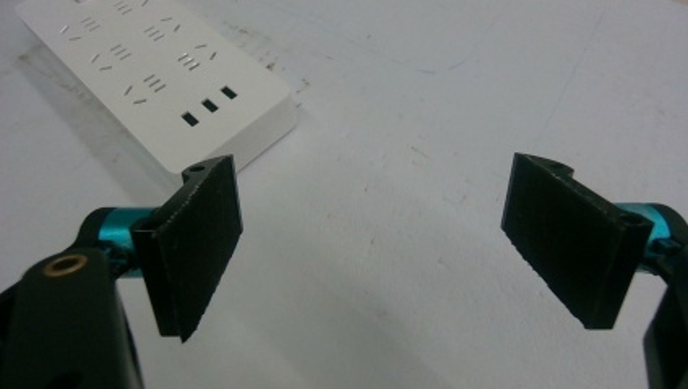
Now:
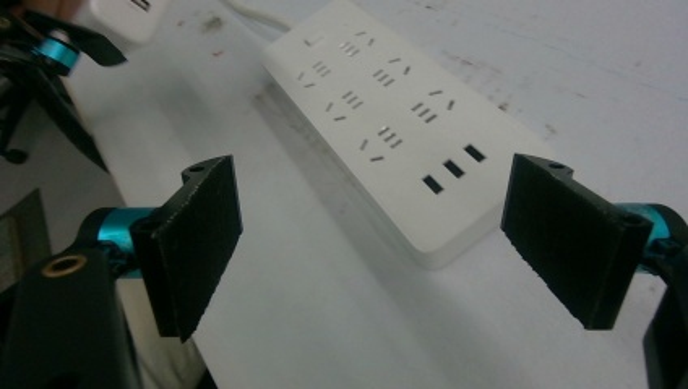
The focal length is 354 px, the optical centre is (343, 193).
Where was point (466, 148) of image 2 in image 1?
[222, 89]
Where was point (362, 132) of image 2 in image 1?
[128, 79]
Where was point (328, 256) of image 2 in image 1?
[97, 204]
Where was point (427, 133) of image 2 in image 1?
[189, 79]
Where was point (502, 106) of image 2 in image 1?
[269, 65]
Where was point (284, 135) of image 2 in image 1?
[54, 94]
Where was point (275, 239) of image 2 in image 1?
[34, 195]
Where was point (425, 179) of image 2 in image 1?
[184, 115]
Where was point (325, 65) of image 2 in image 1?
[94, 21]
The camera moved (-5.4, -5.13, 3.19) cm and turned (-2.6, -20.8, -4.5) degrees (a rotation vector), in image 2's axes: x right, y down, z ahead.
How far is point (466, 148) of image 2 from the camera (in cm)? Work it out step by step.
Same point in image 1: (222, 89)
Lens distortion: small
With the camera's turn undone = (222, 89) rotated by (2.6, 20.8, 4.5) degrees = (363, 73)
Parallax in x = 363 - 466 = -103 px
Pixels from centre = 363 - 343 = 20 px
Depth = (focal length * move right - pixels from centre * move ahead) / parallax = (354 * (-5.4) - 20 * 3.19) / (-103) = (-1911.6 - 63.8) / (-103) = -1975.4 / (-103) = 19.2 cm
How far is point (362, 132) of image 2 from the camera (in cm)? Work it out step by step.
Same point in image 1: (128, 79)
Lens distortion: small
With the camera's turn undone = (128, 79) rotated by (2.6, 20.8, 4.5) degrees = (284, 67)
Parallax in x = 284 - 362 = -78 px
Pixels from centre = 284 - 343 = -59 px
Depth = (focal length * move right - pixels from centre * move ahead) / parallax = (354 * (-5.4) - (-59) * 3.19) / (-78) = (-1911.6 - (-188.21)) / (-78) = -1723.39 / (-78) = 22.1 cm
